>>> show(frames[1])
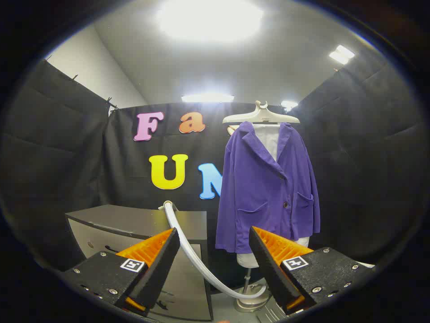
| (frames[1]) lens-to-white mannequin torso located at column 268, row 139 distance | 23.2 in |
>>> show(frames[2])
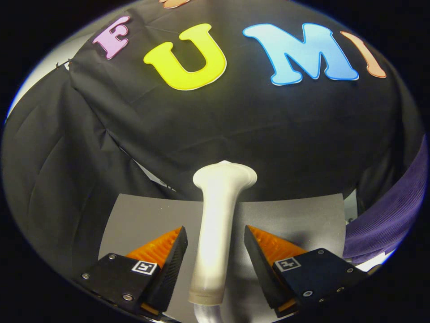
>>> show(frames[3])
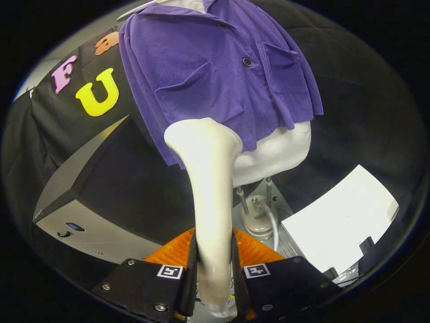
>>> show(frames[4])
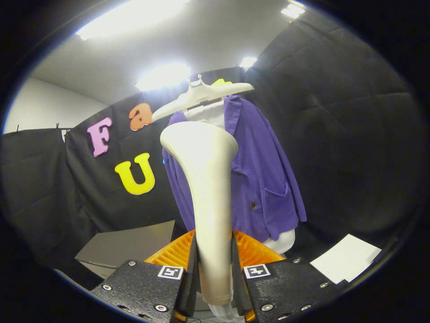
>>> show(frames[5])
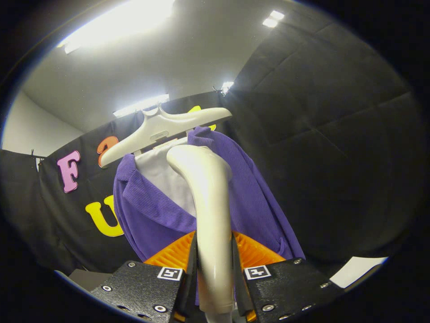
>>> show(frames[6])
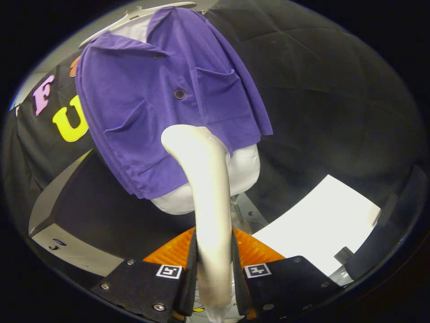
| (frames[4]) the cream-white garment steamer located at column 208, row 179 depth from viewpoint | 4.9 in |
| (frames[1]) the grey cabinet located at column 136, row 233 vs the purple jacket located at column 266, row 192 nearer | the grey cabinet |
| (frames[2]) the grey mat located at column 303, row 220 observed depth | 5.9 in |
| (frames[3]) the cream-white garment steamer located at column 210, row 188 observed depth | 4.8 in |
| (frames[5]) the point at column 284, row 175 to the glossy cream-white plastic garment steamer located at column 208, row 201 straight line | 30.9 in |
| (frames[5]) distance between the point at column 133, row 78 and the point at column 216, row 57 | 56.5 in |
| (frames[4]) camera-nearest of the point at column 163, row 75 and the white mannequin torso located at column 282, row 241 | the white mannequin torso located at column 282, row 241 |
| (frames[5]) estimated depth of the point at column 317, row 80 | 16.7 in |
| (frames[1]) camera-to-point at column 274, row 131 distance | 23.5 in |
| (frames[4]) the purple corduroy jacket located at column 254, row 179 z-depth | 16.8 in |
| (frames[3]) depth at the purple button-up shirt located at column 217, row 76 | 9.6 in |
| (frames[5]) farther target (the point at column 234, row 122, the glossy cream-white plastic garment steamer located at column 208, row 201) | the point at column 234, row 122 |
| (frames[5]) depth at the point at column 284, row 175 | 31.0 in |
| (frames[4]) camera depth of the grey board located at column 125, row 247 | 15.0 in |
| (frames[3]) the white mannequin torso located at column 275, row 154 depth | 13.7 in |
